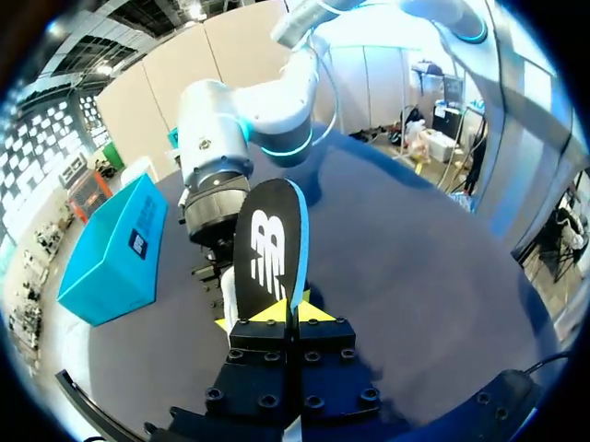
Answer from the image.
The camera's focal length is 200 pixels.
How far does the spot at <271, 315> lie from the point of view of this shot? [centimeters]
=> 9.4 cm
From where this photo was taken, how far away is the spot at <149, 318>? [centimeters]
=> 27.0 cm
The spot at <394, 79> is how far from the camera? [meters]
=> 1.752 m
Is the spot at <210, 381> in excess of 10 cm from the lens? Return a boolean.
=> true
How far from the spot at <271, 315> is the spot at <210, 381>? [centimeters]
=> 21.9 cm
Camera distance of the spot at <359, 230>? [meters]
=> 0.321 m
